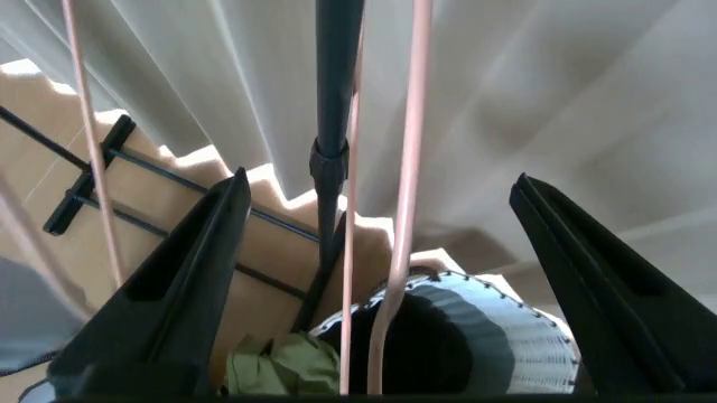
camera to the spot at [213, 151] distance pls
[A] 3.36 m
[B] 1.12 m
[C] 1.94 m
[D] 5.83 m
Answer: B
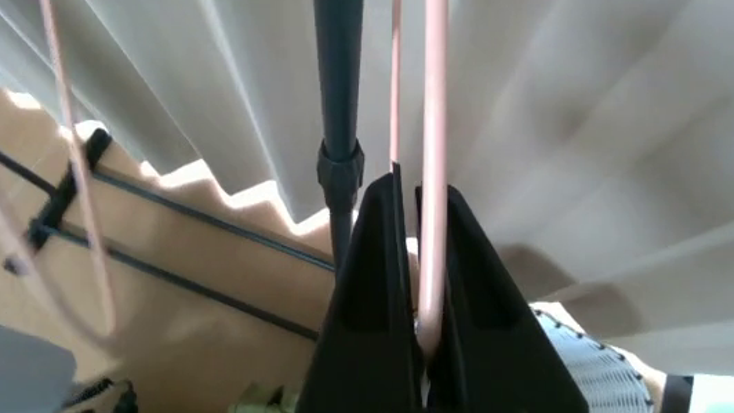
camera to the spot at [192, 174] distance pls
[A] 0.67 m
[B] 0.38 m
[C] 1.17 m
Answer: C
